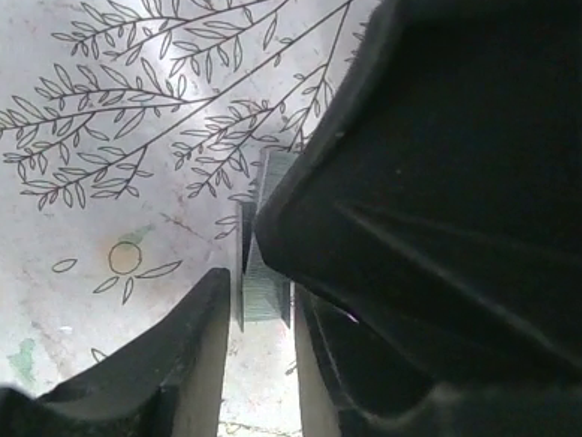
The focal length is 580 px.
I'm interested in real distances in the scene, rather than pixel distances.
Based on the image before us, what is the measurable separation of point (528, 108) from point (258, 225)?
0.227 ft

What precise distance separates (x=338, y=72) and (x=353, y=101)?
0.073 metres

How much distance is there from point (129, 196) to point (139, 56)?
34mm

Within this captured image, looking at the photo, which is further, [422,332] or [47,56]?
[47,56]

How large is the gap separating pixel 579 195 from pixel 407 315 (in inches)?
1.59

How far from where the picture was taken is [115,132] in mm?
139

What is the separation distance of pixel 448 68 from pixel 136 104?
9.0cm

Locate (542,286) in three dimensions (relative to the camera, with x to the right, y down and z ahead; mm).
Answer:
(30, 8, 71)

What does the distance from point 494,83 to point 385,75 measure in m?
0.014

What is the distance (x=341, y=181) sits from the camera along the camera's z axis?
0.096 meters

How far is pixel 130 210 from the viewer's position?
14.3 centimetres

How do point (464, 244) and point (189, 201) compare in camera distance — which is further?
point (189, 201)

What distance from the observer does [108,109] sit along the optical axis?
13.8cm

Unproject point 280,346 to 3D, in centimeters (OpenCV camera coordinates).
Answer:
(-0.3, 3.5, 15.8)

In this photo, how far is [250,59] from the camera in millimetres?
143

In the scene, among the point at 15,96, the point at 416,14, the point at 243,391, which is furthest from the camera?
the point at 243,391

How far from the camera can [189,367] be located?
0.085 meters

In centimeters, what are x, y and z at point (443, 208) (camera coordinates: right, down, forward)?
(2.1, -0.1, 8.2)

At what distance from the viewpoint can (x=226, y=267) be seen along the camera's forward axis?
0.495 feet

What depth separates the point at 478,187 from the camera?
0.076 metres

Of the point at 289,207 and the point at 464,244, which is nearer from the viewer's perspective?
the point at 464,244

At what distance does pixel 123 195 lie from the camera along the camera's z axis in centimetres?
14.2

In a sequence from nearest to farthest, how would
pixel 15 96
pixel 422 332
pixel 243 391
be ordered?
pixel 422 332 → pixel 15 96 → pixel 243 391
